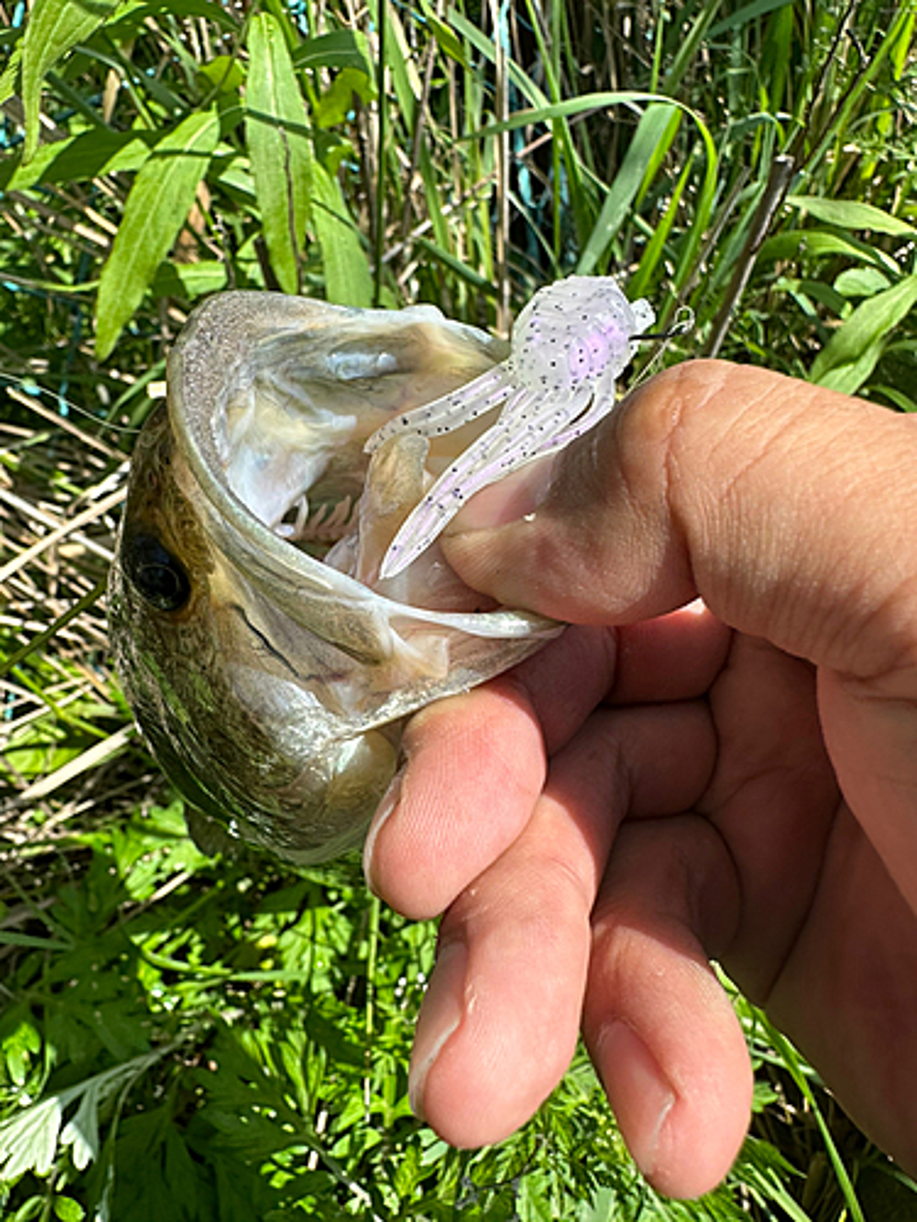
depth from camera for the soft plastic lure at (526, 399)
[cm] 17.2cm, roughly.
